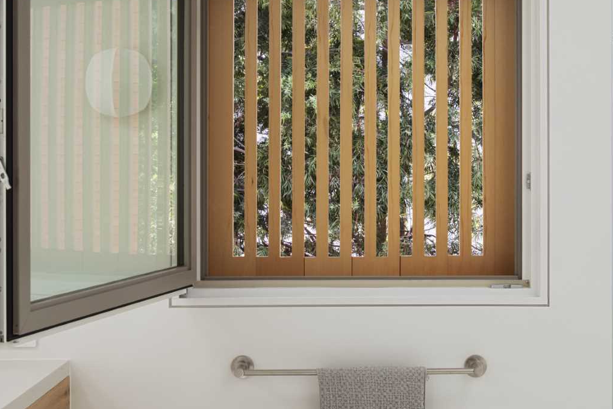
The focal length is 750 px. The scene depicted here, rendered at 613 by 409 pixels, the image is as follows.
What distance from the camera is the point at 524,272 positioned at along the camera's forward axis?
2060 millimetres

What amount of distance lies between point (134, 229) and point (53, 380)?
1.46ft

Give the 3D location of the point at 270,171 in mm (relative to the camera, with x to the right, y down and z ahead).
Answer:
(-102, -96, 2194)

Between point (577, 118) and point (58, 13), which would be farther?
point (577, 118)

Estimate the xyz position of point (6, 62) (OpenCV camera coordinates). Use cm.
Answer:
(-54, -26, 140)

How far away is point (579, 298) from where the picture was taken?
6.36ft

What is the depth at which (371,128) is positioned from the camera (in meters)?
2.16

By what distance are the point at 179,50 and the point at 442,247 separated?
915 millimetres

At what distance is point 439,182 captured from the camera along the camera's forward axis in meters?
2.16

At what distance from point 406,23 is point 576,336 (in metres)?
0.98

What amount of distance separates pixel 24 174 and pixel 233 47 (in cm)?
89

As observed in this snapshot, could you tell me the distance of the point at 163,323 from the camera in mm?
2036

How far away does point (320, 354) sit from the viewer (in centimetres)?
200

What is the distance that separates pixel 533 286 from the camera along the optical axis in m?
1.99

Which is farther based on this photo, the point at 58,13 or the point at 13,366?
the point at 13,366

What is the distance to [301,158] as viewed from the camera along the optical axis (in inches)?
86.0

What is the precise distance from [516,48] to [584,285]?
0.67 m

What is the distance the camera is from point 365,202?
2183 millimetres

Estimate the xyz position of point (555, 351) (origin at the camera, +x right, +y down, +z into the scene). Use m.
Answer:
(0.65, 0.38, 1.95)

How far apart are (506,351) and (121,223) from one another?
102 centimetres

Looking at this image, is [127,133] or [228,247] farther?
[228,247]
